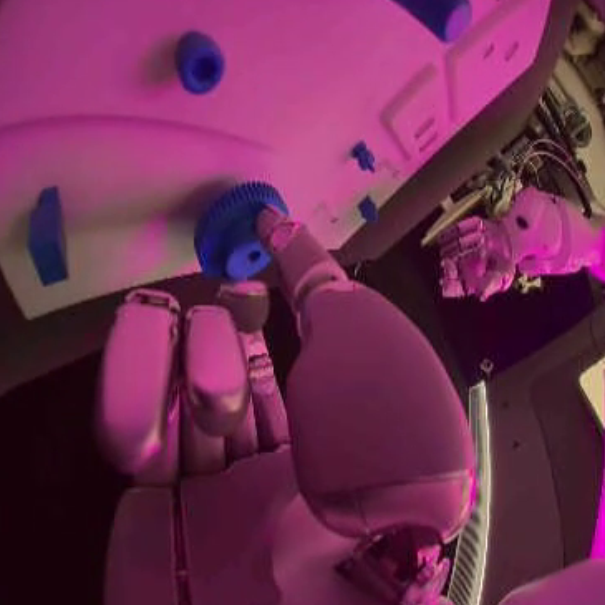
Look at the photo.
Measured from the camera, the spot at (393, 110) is 13.6 cm away.
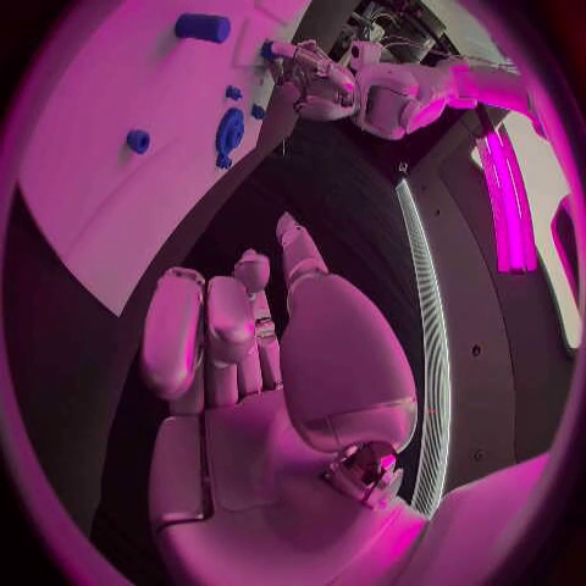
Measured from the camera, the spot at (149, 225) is 13.9 cm away.
